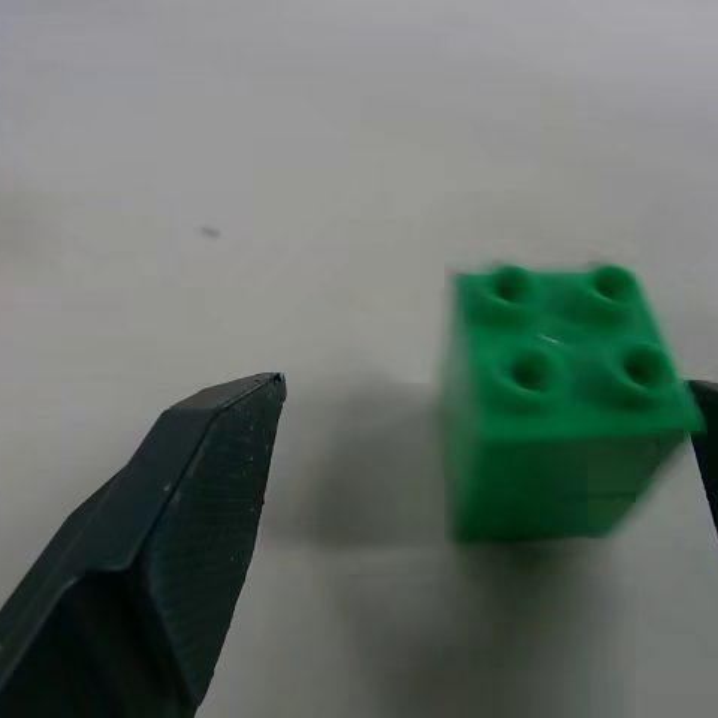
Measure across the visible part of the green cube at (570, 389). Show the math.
Actual size ≈ 4.6 cm
Edges: (563, 274), (579, 534)
Size in pixels = √((579 − 563)² + (534 − 274)²) = 260 px
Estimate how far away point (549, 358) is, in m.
0.084
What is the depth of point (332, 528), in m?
0.105
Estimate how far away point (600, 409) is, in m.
0.082
